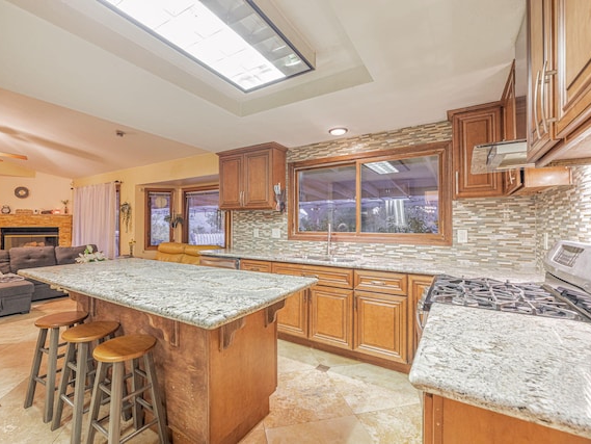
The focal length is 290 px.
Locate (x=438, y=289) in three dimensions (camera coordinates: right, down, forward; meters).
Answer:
(0.77, 0.36, 1.57)

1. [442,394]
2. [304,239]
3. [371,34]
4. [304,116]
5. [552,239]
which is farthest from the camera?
[304,239]

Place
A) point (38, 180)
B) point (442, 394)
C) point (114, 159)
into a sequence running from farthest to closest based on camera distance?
point (38, 180), point (114, 159), point (442, 394)

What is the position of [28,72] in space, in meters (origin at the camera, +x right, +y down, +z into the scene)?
(-1.74, -0.97, 1.80)

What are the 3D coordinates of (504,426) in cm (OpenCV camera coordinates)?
(46, 45, 64)

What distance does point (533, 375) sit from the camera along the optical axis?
0.70 m

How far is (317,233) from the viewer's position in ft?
11.3

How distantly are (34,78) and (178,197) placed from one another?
371cm

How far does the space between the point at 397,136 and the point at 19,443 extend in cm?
358

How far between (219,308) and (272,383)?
94 centimetres

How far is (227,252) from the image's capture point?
11.8 feet

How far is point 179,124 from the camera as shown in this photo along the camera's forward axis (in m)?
2.76

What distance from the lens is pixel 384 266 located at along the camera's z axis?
2.40 meters

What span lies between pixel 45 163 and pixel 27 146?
3.76 ft

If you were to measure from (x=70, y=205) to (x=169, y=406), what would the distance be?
7491mm

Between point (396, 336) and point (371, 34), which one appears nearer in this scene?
point (371, 34)

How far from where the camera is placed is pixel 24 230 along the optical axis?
6.38 metres

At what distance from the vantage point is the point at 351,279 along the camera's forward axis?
254 centimetres

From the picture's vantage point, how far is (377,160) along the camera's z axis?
3.07 meters

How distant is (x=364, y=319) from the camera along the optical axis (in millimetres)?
2489

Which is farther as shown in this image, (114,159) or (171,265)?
(114,159)

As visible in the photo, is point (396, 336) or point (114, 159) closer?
point (396, 336)

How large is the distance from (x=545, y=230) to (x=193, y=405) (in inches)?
101
